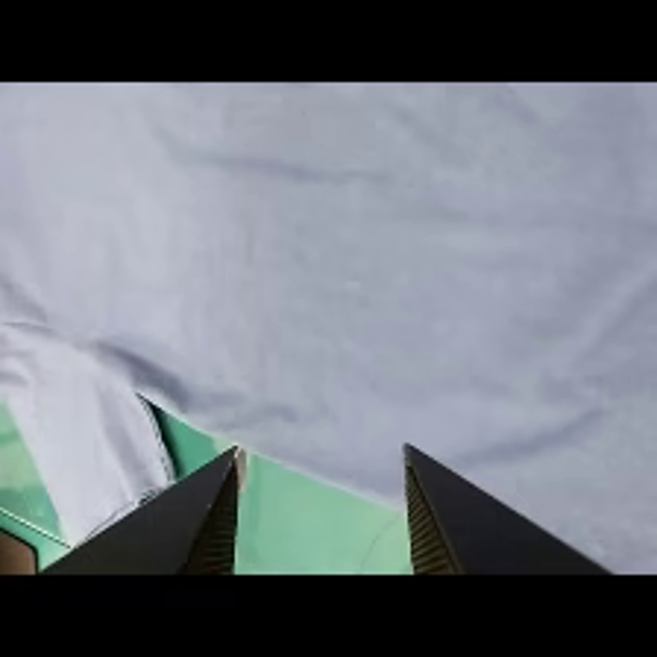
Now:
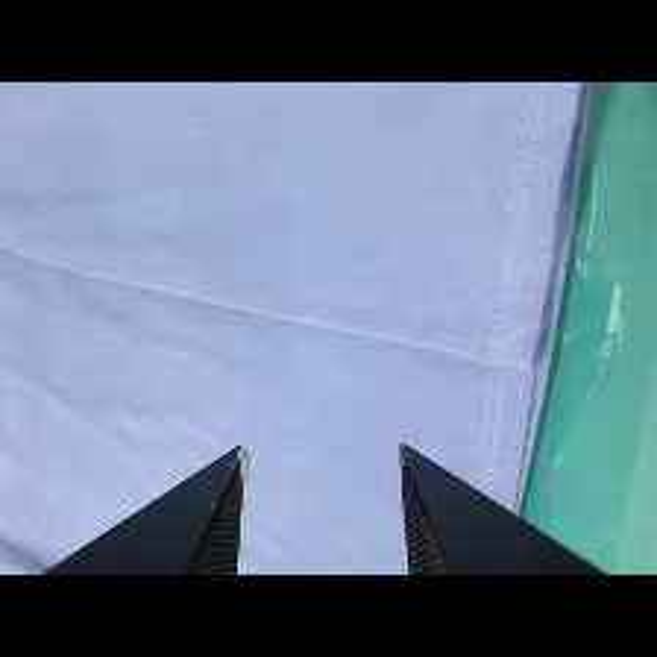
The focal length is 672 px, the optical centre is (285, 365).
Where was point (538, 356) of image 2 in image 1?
out of view
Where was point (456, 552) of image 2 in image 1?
on the gripper
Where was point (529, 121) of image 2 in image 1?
out of view
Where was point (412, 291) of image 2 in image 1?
out of view
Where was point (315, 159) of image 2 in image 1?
out of view
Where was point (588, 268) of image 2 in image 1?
out of view
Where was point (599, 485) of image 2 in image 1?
out of view
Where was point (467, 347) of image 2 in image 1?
out of view
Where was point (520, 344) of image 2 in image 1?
out of view
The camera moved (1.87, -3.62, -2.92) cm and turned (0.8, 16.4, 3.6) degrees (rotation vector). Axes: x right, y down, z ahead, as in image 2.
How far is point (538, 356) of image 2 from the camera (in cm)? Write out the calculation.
In image 1: out of view, so can't triangulate
Estimated depth: about 33.2 cm
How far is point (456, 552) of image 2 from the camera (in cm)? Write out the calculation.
In image 1: it moves with the camera, so can't triangulate
Estimated depth: about 11.8 cm
